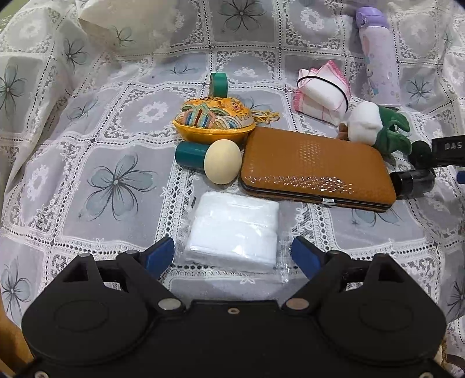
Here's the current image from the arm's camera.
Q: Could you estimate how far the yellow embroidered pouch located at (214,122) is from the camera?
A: 0.181 metres.
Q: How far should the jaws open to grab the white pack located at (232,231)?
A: 0.058 metres wide.
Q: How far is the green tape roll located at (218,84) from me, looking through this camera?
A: Maybe 0.237 metres.
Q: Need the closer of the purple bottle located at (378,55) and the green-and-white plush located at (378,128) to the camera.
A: That would be the green-and-white plush.
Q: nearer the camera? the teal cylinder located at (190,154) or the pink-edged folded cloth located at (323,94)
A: The teal cylinder is closer.
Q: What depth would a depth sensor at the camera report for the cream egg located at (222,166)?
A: About 0.174 metres from the camera.
